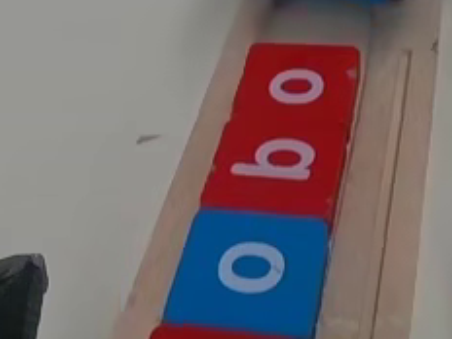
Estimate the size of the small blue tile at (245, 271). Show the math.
Physical size ≈ 3.0 cm
Edge pixels: (180, 262), (322, 283)
Apparent size = √((322 − 180)² + (283 − 262)²) = 144 px
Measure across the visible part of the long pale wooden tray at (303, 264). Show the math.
Physical size ≈ 5.9 cm
Edge pixels: (149, 248), (414, 277)
Apparent size = √((414 − 149)² + (277 − 248)²) = 267 px
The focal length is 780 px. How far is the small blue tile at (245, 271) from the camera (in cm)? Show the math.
Depth = focal length × physical size ÷ apparent size = 780 × 3.0 ÷ 144 = 16.2 cm
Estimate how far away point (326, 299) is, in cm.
16.2
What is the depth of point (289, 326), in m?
0.149
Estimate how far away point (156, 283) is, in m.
0.171
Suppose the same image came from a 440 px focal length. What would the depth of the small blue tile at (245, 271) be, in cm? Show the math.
Depth = focal length × physical size ÷ apparent size = 440 × 3.0 ÷ 144 = 9.2 cm
